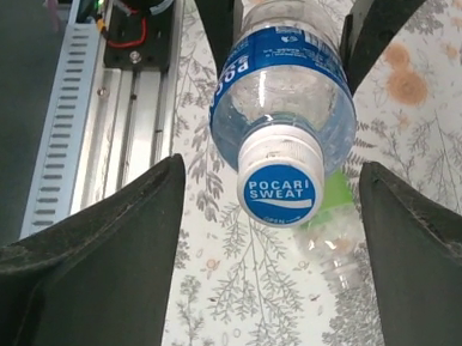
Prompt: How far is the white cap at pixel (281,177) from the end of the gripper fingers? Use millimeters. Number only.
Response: 8

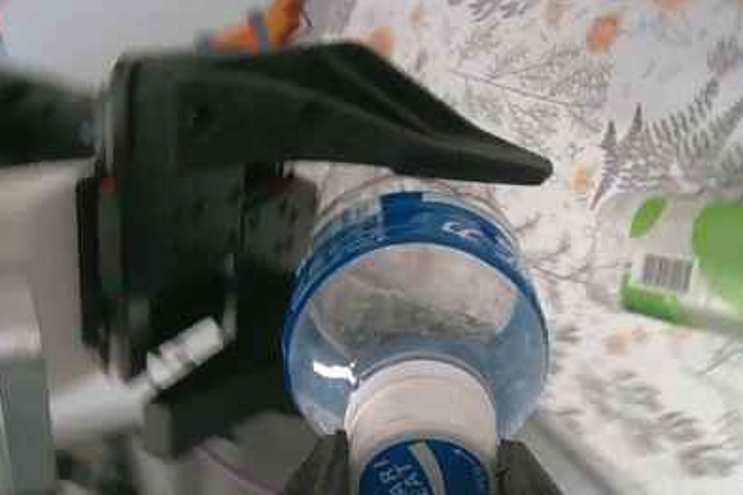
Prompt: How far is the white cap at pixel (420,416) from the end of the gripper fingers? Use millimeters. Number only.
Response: 16

